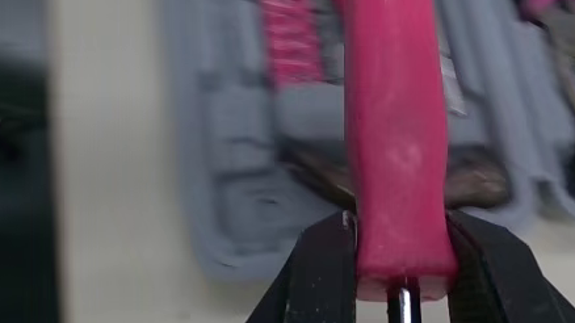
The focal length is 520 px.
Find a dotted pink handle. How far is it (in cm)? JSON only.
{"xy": [398, 139], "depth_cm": 9.6}
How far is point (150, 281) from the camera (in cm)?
16.3
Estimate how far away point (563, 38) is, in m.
0.207
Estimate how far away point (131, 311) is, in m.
0.159
